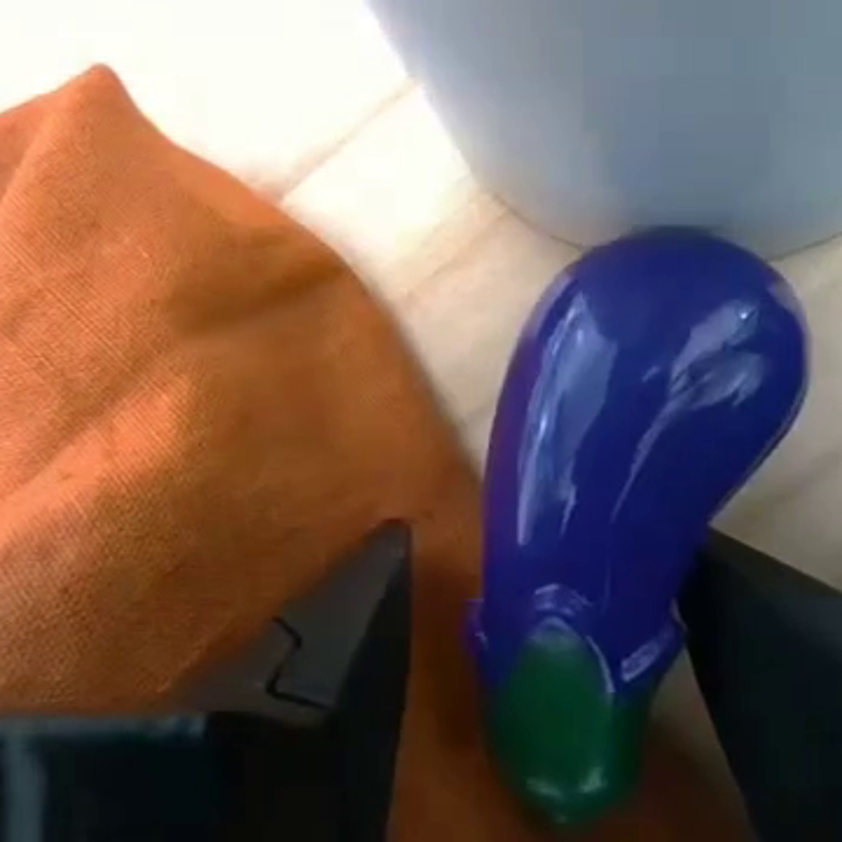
Of the two objects the dark purple produce at (644,468) and the white pot at (705,94), which is at the greater distance from the gripper's fingertips?
the white pot
right or left: gripper position relative to the orange cloth at (73,422) in the photo?
right
Should the gripper go down or up in the frame to narrow its gap to the orange cloth at (73,422)?
up
